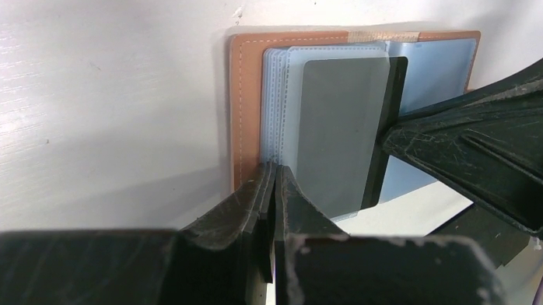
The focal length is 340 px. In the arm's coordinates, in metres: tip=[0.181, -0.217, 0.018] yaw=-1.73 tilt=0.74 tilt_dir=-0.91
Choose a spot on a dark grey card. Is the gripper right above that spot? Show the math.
Dark grey card: at (338, 129)
Spot straight below the gripper: (265, 161)
Error right in the picture ≈ 0.033 m
Error up in the picture ≈ 0.012 m
Picture right, in the arm's axes = (cos(yaw), sin(yaw)) = (cos(-1.73), sin(-1.73)) = (-0.159, -0.987)
Picture up, in the arm's axes = (-sin(yaw), cos(yaw)) = (0.987, -0.159)
Move = error right · picture right + error up · picture up = 0.033 · (-0.159, -0.987) + 0.012 · (0.987, -0.159) = (0.007, -0.034) m
Goal = tip + move = (0.181, -0.217) + (0.007, -0.034) = (0.188, -0.251) m
Distance to move = √(0.007² + (-0.034)²) = 0.035 m
Lined up (within 0.02 m)? 0.035 ≥ 0.02, so no
